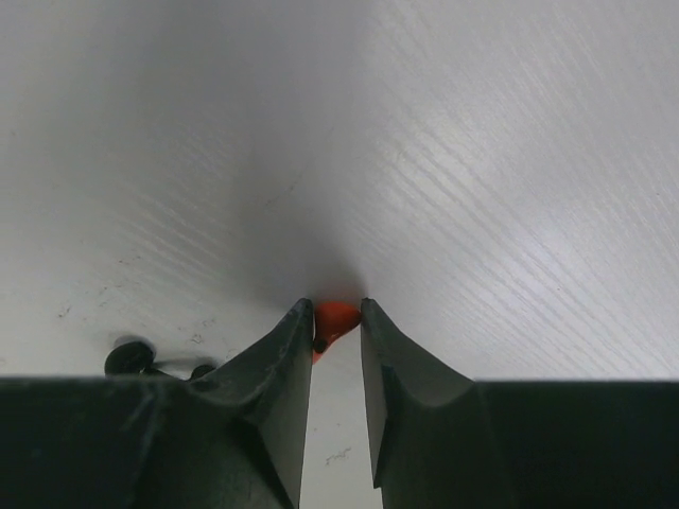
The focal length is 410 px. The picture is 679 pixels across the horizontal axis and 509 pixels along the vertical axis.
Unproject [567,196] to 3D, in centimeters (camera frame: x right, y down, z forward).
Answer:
(7.5, -2.0, 13.7)

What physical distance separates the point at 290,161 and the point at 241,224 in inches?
1.05

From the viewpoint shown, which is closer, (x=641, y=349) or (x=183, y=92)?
(x=183, y=92)

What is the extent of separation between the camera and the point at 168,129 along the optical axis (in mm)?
118

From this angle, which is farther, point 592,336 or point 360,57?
point 592,336

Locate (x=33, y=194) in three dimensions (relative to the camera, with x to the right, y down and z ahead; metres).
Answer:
(-0.095, -0.019, 0.126)

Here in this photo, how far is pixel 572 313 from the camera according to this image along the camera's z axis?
6.40 inches

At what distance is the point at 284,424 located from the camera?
7.2 cm

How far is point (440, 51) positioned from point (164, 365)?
5.82 inches

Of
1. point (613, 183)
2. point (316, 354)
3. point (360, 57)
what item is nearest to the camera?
point (360, 57)

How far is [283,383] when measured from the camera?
7.4 centimetres

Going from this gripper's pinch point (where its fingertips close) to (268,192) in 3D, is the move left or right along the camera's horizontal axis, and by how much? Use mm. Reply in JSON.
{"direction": "left", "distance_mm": 21}

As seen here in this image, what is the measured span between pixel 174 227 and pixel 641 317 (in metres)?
0.182

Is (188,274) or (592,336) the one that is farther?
(592,336)

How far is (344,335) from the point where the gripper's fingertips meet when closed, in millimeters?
18

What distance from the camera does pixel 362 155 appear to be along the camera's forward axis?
0.411 feet

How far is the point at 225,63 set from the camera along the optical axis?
110mm

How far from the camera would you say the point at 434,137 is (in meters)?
0.124

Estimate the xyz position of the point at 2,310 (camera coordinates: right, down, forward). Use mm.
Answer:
(-121, 19, 146)

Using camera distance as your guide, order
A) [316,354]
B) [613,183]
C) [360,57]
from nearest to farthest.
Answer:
[360,57] → [613,183] → [316,354]

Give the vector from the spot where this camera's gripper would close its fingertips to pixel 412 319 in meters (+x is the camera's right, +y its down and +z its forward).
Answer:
(0.029, 0.006, 0.010)

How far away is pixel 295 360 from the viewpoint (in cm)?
8.9

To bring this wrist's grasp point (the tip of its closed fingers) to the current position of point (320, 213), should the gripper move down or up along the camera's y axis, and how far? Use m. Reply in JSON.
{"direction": "up", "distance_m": 0.032}

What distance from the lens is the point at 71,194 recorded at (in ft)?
0.414

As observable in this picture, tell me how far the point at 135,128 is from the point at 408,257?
9.5cm

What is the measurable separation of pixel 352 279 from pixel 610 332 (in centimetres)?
11.2

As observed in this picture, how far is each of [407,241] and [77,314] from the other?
0.122 m
